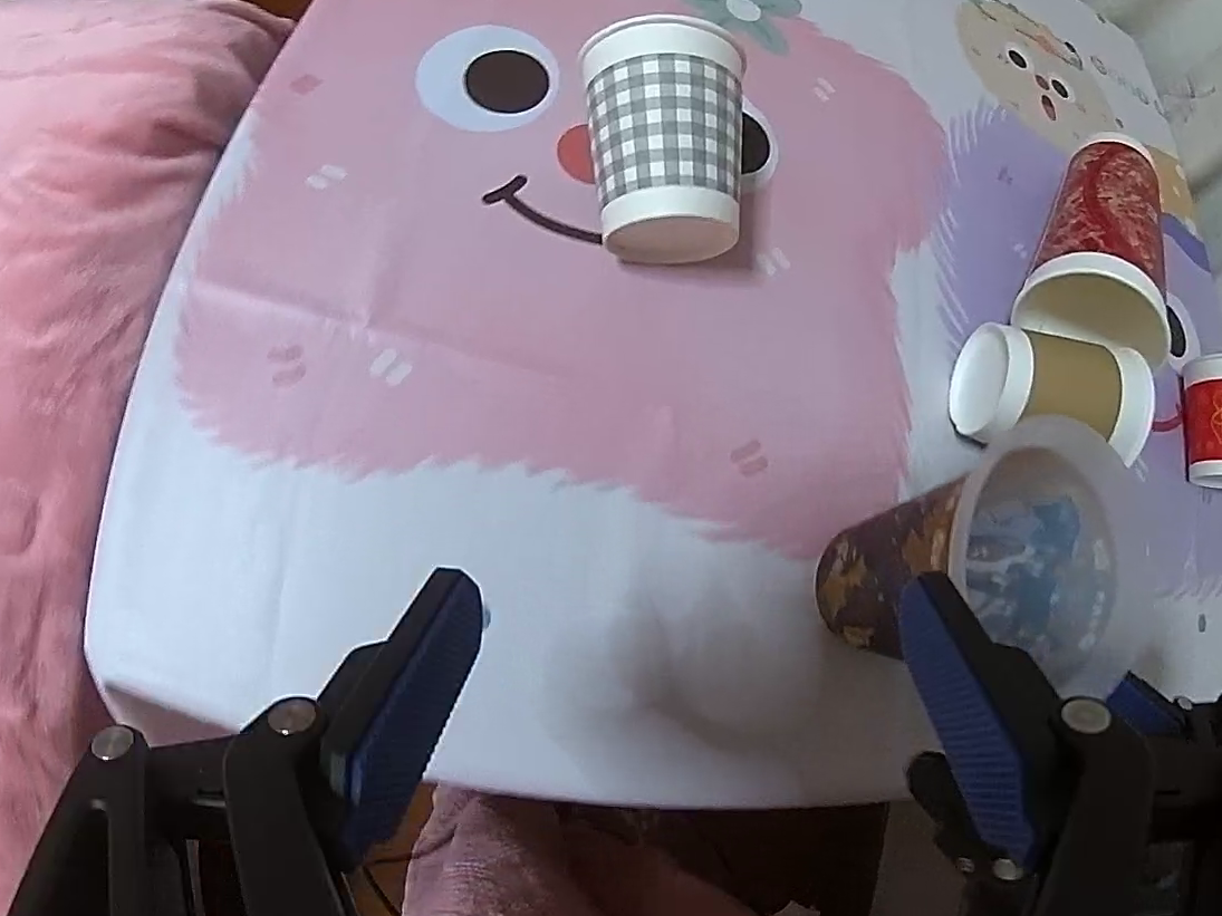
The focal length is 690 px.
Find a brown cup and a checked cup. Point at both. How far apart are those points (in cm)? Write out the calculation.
Brown cup: pixel (1060, 385), depth ≈ 30.8 cm
Checked cup: pixel (666, 140), depth ≈ 26.6 cm
Gap across the image ≈ 21.8 cm
Depth gap = 30.8 - 26.6 = 4.2 cm
Straight-line distance = √(gap across the image² + depth gap²) = √(21.8² + 4.2²) = 22.2 cm
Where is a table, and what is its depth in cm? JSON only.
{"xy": [446, 485], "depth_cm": 26.3}
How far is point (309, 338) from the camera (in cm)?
25.8
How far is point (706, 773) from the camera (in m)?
0.26
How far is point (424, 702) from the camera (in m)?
0.09
